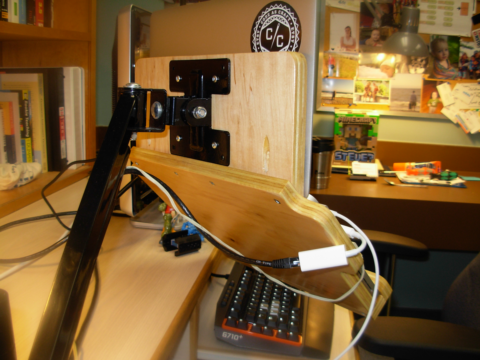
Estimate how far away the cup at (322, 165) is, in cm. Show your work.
Edges: (323, 136), (321, 188)
Physical size ≈ 17.4 cm
Apparent size = √((323 − 321)² + (188 − 136)²) = 52 px
Focal length ≈ 530 px
Distance from the camera = focal length × physical size ÷ apparent size = 530 × 17.4 ÷ 52 = 177.3 cm
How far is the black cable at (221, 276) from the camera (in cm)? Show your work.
Edges: (210, 275), (229, 276)
Physical size ≈ 3.8 cm
Apparent size = √((229 − 210)² + (276 − 275)²) = 19 px
Distance from the camera = focal length × physical size ÷ apparent size = 530 × 3.8 ÷ 19 = 106.0 cm
